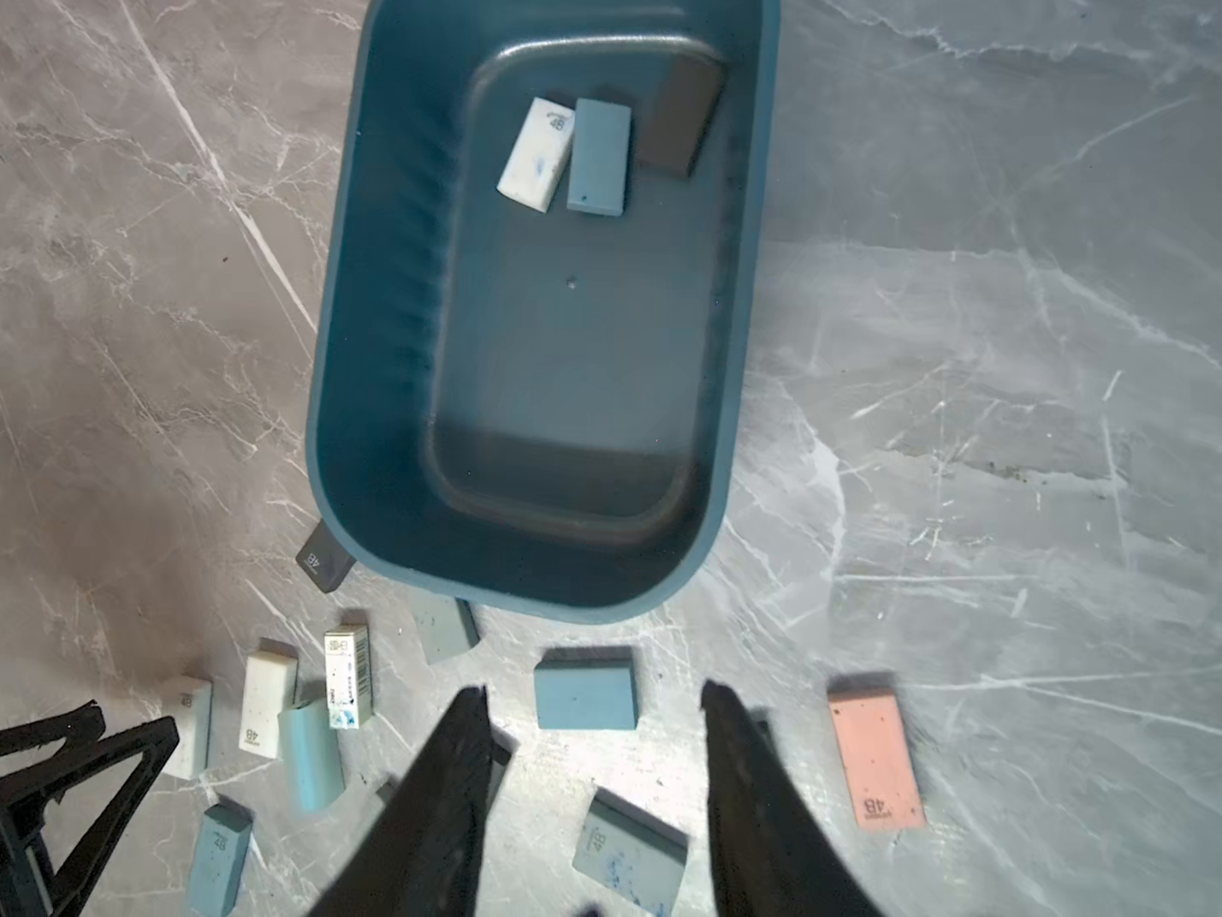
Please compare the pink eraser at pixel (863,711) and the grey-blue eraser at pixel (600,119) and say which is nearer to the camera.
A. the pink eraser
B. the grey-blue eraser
A.

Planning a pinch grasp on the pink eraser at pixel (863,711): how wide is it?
2.4 centimeters

